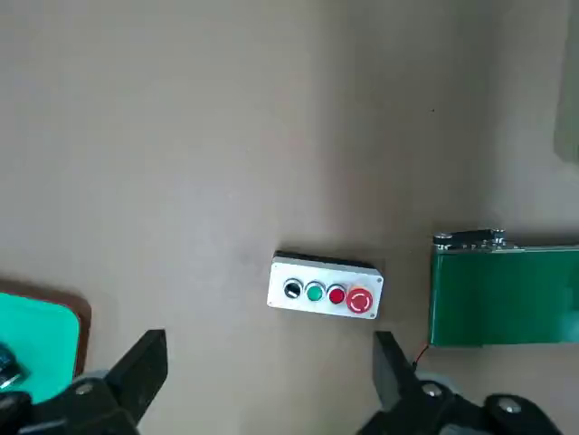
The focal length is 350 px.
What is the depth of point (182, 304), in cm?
60.5
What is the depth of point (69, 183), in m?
0.566
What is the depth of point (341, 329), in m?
0.616
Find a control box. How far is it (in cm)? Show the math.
Position in the image: (306, 283)
Endpoints: (269, 278), (381, 292)
Span in pixels = sqrt((381 - 269)**2 + (292 - 278)**2) = 113 px
Real span ~ 17.0 cm
Distance from the camera = focal length * real span / span in pixels = 350 * 17.0 / 113 = 52.7 cm
